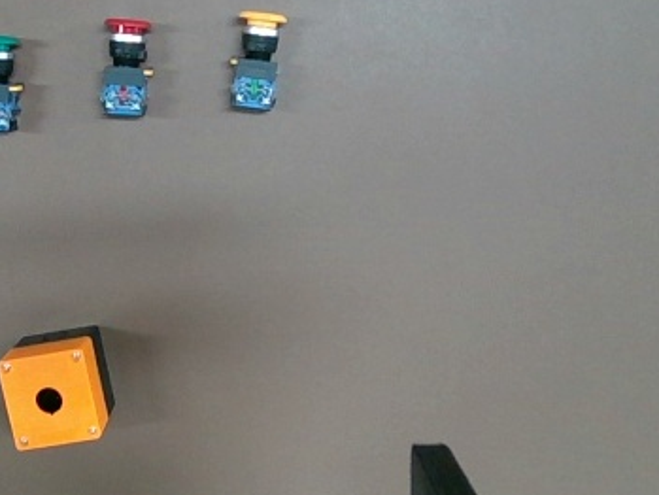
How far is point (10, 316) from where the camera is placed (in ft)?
2.053

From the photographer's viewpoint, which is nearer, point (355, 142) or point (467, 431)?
point (355, 142)

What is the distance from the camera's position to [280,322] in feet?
2.136

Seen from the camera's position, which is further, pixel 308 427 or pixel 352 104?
pixel 308 427

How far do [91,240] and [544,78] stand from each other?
41.0 centimetres

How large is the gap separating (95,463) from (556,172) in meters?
0.484

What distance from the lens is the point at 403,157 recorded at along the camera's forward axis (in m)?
0.631

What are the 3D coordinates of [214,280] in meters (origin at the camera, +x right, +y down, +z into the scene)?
(-0.102, 0.029, 0.637)

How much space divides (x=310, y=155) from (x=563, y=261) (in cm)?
24.0

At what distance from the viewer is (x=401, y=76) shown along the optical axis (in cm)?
61.6

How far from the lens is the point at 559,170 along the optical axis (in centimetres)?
64.6

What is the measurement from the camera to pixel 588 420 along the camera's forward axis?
0.698 meters

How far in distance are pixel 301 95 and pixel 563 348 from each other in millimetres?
323

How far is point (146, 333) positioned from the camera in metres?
0.641

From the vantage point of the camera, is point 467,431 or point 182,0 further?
point 467,431

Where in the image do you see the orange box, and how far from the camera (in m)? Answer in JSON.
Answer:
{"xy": [53, 390], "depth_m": 0.577}

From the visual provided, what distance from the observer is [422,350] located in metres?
0.669

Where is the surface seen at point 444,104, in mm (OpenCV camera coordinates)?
(96, -121, 624)
